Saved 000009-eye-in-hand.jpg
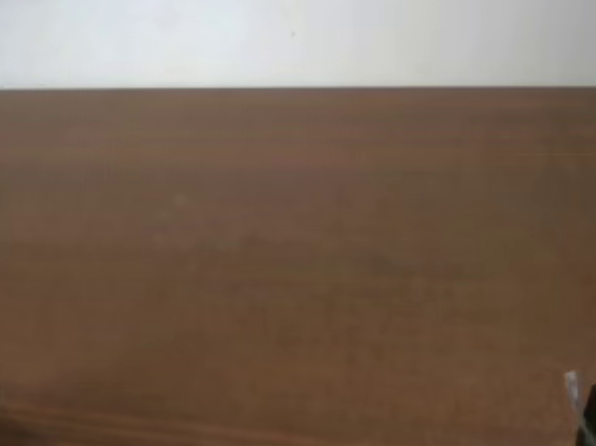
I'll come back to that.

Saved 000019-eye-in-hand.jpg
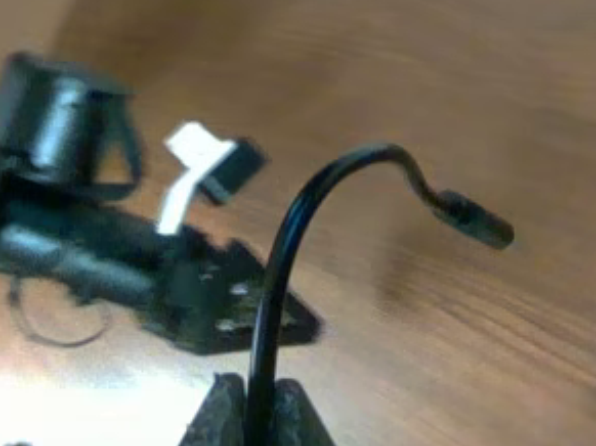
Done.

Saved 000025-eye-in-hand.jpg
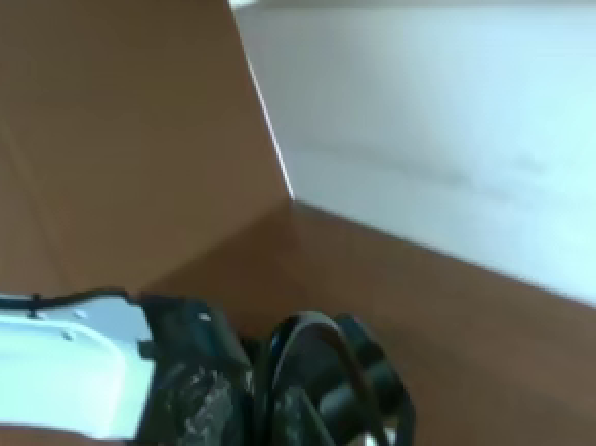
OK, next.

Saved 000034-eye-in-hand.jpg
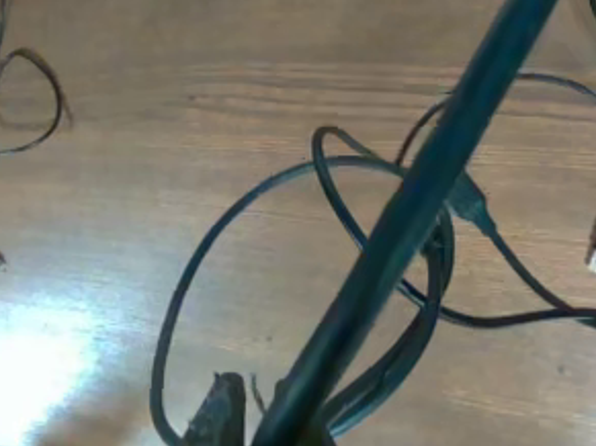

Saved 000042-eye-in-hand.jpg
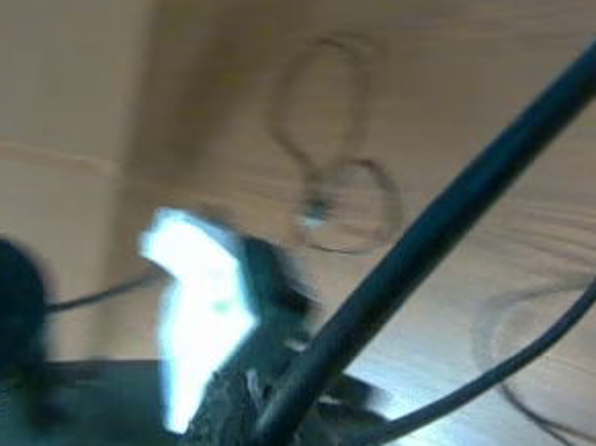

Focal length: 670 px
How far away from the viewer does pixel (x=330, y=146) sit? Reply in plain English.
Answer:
The distance from the camera to pixel (x=330, y=146) is 680 mm.
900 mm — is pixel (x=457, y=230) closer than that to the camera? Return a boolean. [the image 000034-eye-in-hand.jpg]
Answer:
True
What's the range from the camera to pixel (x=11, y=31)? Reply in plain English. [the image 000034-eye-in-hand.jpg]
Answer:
The distance from the camera to pixel (x=11, y=31) is 561 mm.
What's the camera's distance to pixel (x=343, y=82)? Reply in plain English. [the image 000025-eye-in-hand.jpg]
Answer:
Pixel (x=343, y=82) sits 955 mm from the camera.
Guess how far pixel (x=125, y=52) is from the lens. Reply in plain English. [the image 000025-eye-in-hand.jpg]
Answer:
The distance between the lens and pixel (x=125, y=52) is 972 mm.
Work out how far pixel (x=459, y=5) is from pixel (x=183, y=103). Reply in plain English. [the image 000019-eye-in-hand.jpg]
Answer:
The vector from pixel (x=459, y=5) to pixel (x=183, y=103) has a length of 327 mm.
